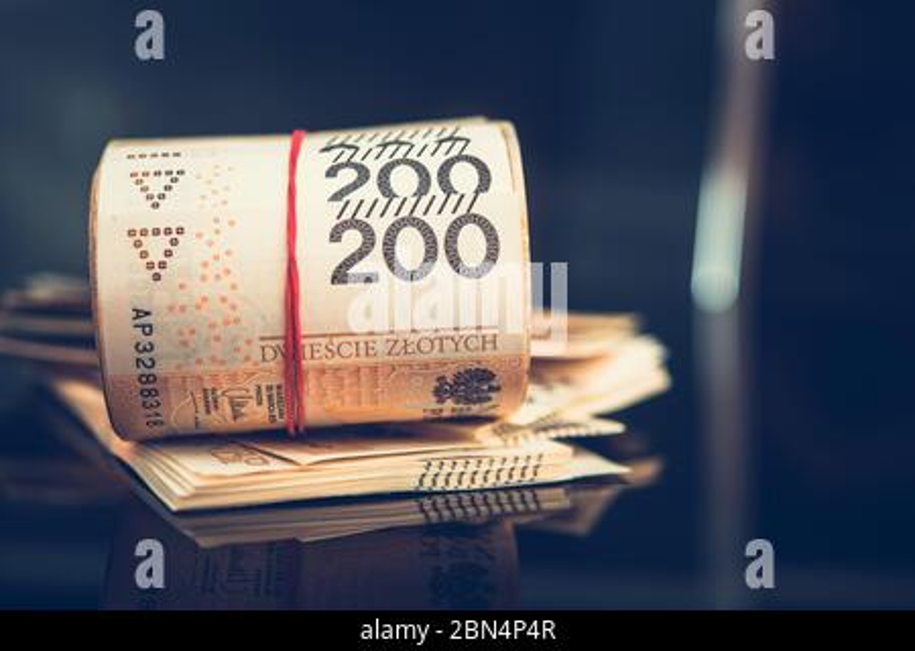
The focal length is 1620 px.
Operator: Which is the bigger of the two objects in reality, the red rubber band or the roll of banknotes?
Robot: roll of banknotes
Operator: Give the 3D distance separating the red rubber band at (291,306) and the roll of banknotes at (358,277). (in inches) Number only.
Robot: 0.5
